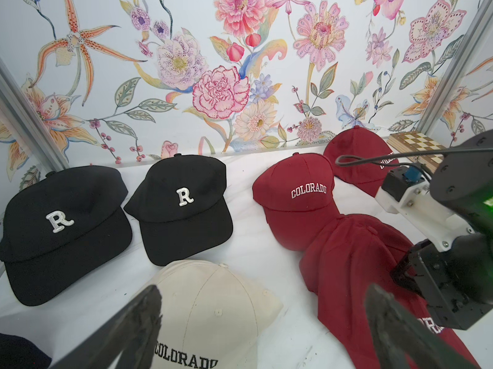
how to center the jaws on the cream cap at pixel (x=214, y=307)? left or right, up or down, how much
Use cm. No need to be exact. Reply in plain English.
Correction is 6 centimeters left and 14 centimeters down.

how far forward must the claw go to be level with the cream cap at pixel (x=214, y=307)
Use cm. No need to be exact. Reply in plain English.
Roughly 8 centimeters ahead of the tips.

